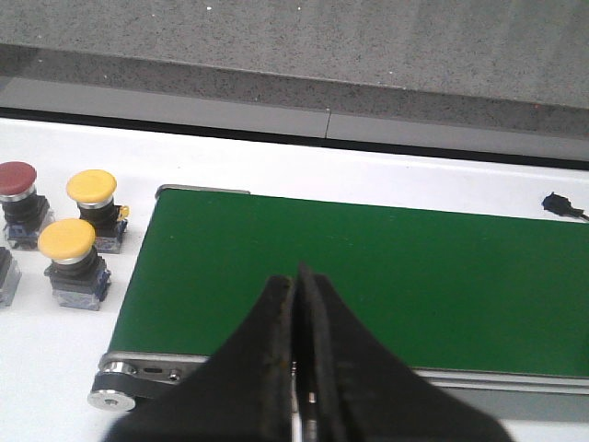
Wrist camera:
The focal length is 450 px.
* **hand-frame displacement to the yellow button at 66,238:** Left: 16.3 cm; down: 7.0 cm; forward: 20.8 cm
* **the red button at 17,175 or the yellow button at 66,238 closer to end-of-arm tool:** The yellow button
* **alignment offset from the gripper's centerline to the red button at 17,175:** Left: 22.2 cm; down: 3.8 cm
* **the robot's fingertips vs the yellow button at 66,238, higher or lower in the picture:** Lower
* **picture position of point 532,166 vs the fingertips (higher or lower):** Higher
